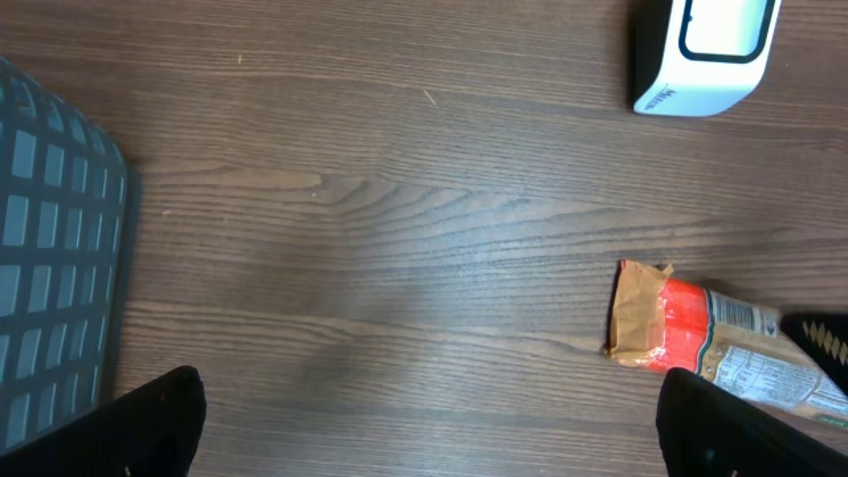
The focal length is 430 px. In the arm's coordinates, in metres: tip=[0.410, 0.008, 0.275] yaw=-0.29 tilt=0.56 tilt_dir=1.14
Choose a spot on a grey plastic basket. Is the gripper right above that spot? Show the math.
Grey plastic basket: at (66, 176)
Where the gripper would land: (395, 310)
Gap right in the image ~ -0.211 m
Gap up in the image ~ 0.089 m
Image right, in the arm's axes = (cos(yaw), sin(yaw)) = (cos(-0.29), sin(-0.29)) = (0.958, -0.286)
Image up, in the arm's axes = (-sin(yaw), cos(yaw)) = (0.286, 0.958)
Move = gap right * image right + gap up * image up = -0.211 * (0.958, -0.286) + 0.089 * (0.286, 0.958) = (-0.177, 0.146) m
New position = tip + move = (0.410, 0.008) + (-0.177, 0.146) = (0.233, 0.154) m
Distance to move = sqrt((-0.177)**2 + 0.146**2) = 0.229 m
Lined up (within 0.02 m)? 0.229 >= 0.02, so no
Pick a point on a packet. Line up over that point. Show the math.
Packet: at (681, 326)
Where the gripper would land: (395, 310)
Gap right in the image ~ 0.246 m
Gap up in the image ~ -0.011 m
Image right, in the arm's axes = (cos(yaw), sin(yaw)) = (cos(-0.29), sin(-0.29)) = (0.958, -0.286)
Image up, in the arm's axes = (-sin(yaw), cos(yaw)) = (0.286, 0.958)
Move = gap right * image right + gap up * image up = 0.246 * (0.958, -0.286) + (-0.011) * (0.286, 0.958) = (0.233, -0.081) m
New position = tip + move = (0.410, 0.008) + (0.233, -0.081) = (0.643, -0.073) m
Distance to move = sqrt(0.233**2 + (-0.081)**2) = 0.247 m
Lined up before the move (within 0.02 m)? 0.247 >= 0.02, so no
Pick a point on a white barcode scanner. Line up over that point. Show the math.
White barcode scanner: at (702, 39)
Where the gripper would land: (395, 310)
Gap right in the image ~ 0.243 m
Gap up in the image ~ 0.224 m
Image right, in the arm's axes = (cos(yaw), sin(yaw)) = (cos(-0.29), sin(-0.29)) = (0.958, -0.286)
Image up, in the arm's axes = (-sin(yaw), cos(yaw)) = (0.286, 0.958)
Move = gap right * image right + gap up * image up = 0.243 * (0.958, -0.286) + 0.224 * (0.286, 0.958) = (0.297, 0.145) m
New position = tip + move = (0.410, 0.008) + (0.297, 0.145) = (0.707, 0.153) m
Distance to move = sqrt(0.297**2 + 0.145**2) = 0.331 m
Lined up before the move (within 0.02 m)? 0.331 >= 0.02, so no
